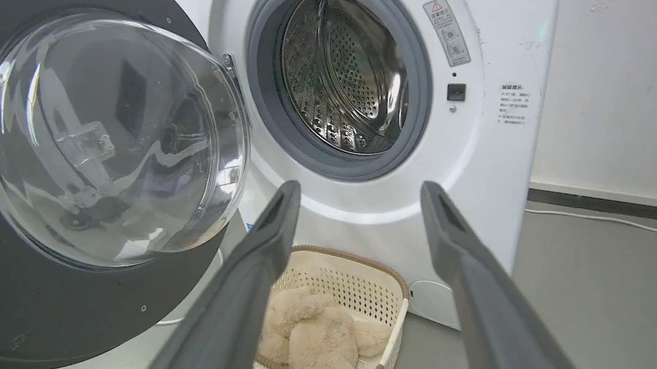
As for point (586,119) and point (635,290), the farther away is point (586,119).
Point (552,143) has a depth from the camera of 0.784 metres.
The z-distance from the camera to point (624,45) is 0.600 metres.
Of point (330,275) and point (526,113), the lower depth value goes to point (526,113).
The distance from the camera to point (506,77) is 0.315 metres.
